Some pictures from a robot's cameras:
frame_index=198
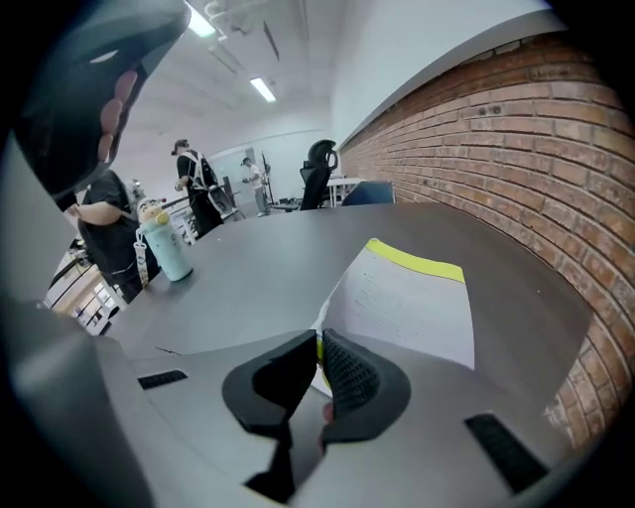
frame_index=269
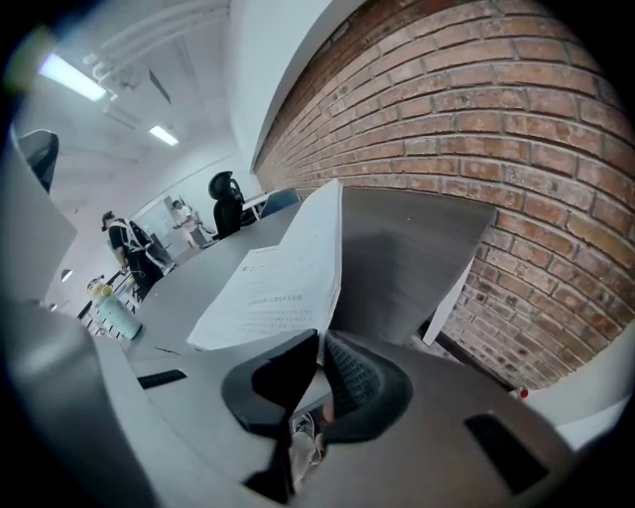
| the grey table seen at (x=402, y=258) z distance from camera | 21.6 centimeters |
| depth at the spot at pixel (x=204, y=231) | 389.9 centimeters |
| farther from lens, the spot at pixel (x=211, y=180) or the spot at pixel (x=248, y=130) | the spot at pixel (x=248, y=130) |
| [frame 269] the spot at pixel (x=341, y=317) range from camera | 17.1 centimeters |
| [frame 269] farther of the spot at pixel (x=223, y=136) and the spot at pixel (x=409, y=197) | the spot at pixel (x=223, y=136) |
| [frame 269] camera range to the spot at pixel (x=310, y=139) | 83.5 centimeters |
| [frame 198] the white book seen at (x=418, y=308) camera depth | 18.2 centimeters |
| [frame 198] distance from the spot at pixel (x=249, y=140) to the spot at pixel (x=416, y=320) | 536.8 centimeters |
